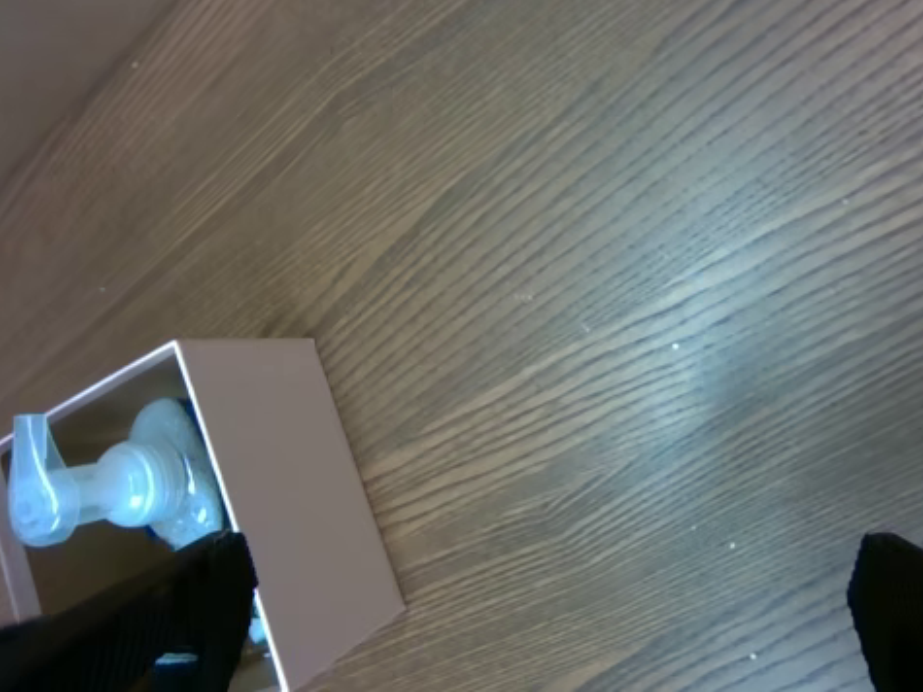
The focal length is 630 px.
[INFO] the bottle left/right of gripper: left
